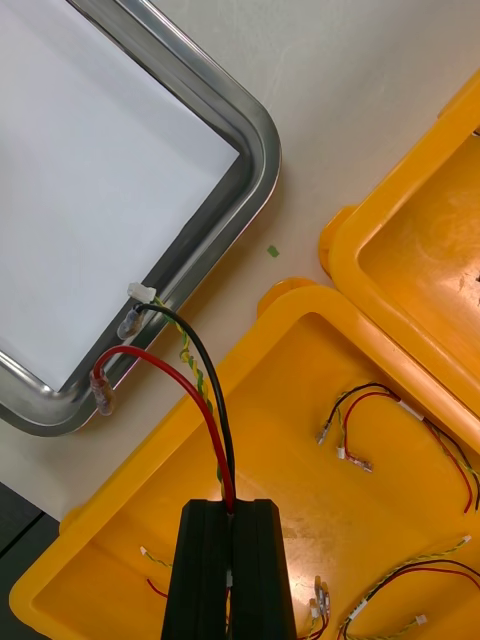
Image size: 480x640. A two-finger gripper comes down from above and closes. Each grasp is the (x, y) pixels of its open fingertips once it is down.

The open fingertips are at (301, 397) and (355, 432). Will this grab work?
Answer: Yes

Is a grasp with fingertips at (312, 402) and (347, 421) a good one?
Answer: Yes

